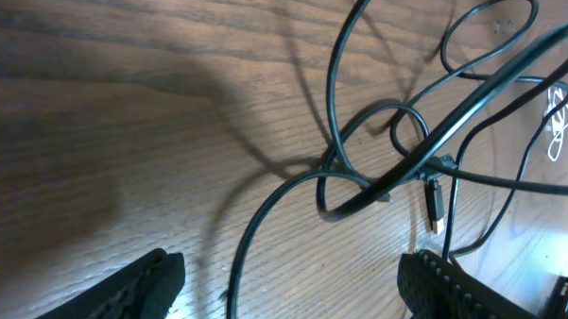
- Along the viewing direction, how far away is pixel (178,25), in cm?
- 13.1 cm
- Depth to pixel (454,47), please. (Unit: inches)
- 11.8 in
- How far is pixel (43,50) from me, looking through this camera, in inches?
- 4.1 in
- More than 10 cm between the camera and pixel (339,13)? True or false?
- true
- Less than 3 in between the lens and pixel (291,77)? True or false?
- false
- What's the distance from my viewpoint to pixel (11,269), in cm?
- 9.7 cm
